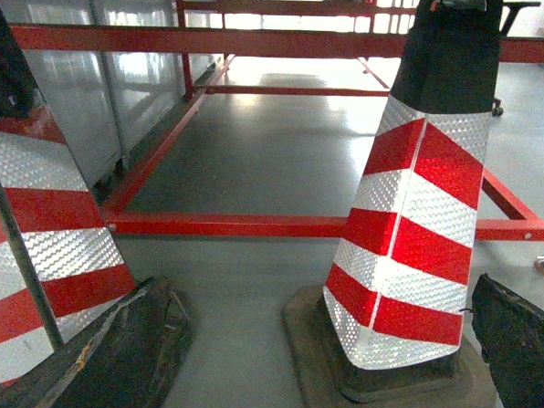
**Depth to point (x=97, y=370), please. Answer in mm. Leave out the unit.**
70

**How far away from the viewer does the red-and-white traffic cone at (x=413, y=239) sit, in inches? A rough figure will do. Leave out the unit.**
20

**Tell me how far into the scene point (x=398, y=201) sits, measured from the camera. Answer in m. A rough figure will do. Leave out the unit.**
0.48

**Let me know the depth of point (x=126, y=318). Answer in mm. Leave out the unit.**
80

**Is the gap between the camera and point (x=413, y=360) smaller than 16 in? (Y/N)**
N.

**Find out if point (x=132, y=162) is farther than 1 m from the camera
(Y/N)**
Y.

